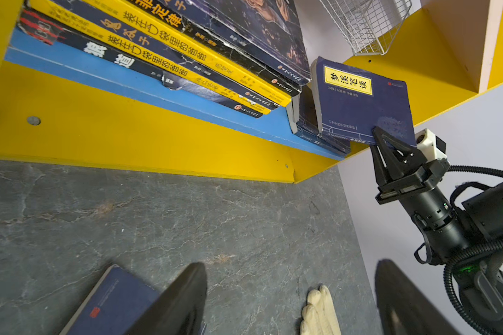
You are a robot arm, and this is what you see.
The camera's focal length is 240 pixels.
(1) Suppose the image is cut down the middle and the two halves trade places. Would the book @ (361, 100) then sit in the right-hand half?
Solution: no
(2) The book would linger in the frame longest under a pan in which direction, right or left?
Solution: right
